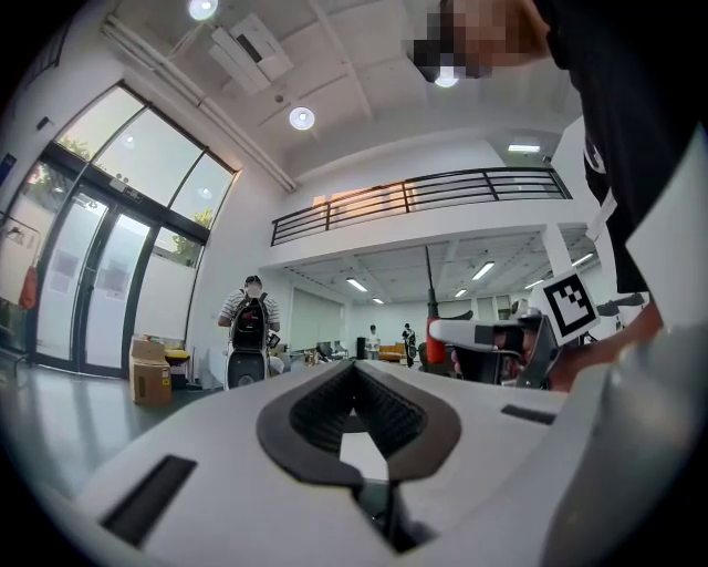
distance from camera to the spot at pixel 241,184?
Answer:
About 3.06 m.
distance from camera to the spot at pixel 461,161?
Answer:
About 2.63 m.
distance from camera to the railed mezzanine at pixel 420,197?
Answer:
About 2.70 m.
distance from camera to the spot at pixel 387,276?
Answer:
About 4.61 m.
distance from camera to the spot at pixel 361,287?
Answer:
About 4.61 m.
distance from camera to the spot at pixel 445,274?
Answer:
About 4.32 m.
